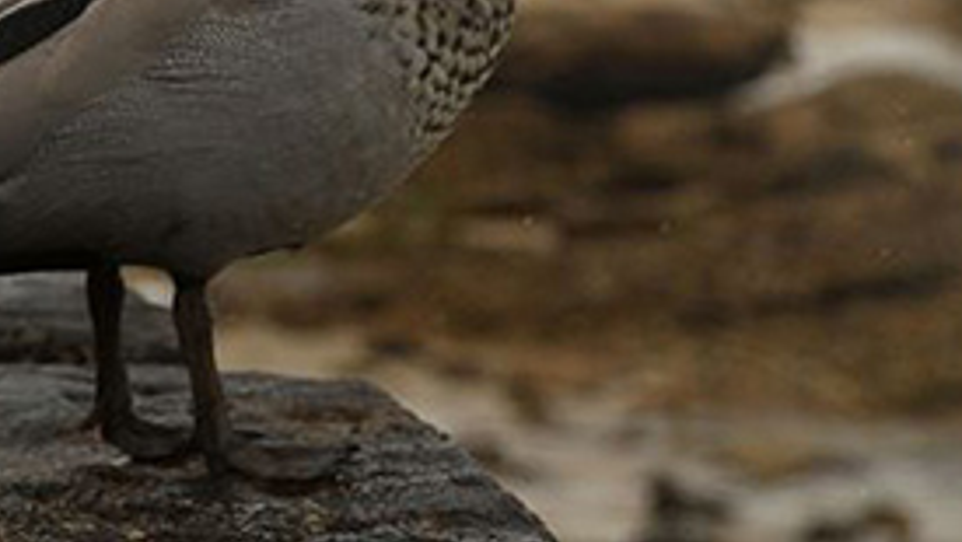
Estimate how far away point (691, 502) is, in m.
9.19
